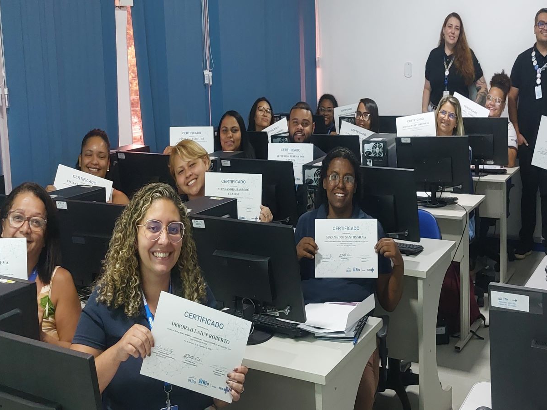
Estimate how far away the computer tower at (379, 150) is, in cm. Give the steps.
Opposite edges: (362, 150), (396, 150)
True size: about 22.7 cm
Apparent size = 396 - 362 = 34 px
Focal length: about 660 px
Distance from the camera = focal length * true size / apparent size = 660 * 22.7 / 34 = 440.6 cm
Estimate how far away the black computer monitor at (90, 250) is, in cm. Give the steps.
Opposite edges: (110, 203), (78, 289)
True size: about 37.5 cm
Apparent size = sqrt((110 - 78)^2 + (289 - 203)^2) = 92 px
Distance from the camera = focal length * true size / apparent size = 660 * 37.5 / 92 = 269.0 cm
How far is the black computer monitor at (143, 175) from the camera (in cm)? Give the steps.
Opposite edges: (113, 180), (174, 180)
True size: about 39.3 cm
Apparent size = 174 - 113 = 61 px
Distance from the camera = focal length * true size / apparent size = 660 * 39.3 / 61 = 425.2 cm
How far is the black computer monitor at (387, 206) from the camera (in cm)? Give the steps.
Opposite edges: (394, 167), (394, 238)
True size: about 33.7 cm
Apparent size = 238 - 167 = 71 px
Distance from the camera = focal length * true size / apparent size = 660 * 33.7 / 71 = 313.3 cm
